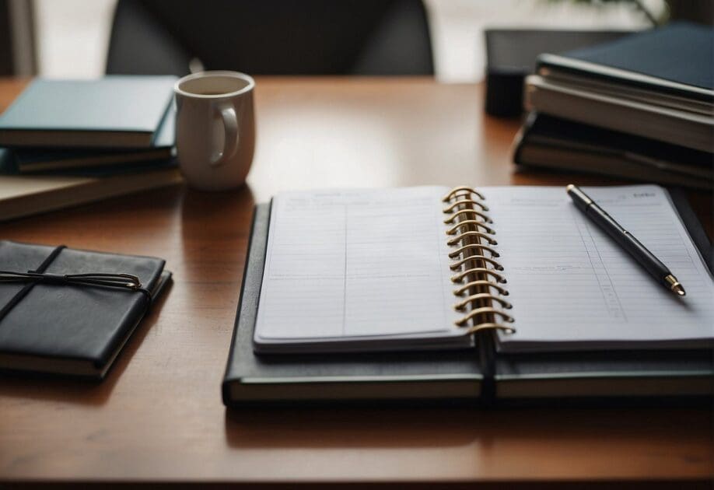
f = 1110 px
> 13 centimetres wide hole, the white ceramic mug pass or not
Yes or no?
Yes.
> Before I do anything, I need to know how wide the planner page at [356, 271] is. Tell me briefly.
Something like 13.9 centimetres.
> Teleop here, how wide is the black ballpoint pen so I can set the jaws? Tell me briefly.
The black ballpoint pen: about 1.2 centimetres.
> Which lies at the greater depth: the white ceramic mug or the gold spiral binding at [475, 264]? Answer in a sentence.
It's the white ceramic mug.
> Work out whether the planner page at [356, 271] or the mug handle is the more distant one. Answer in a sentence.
The mug handle is deeper.
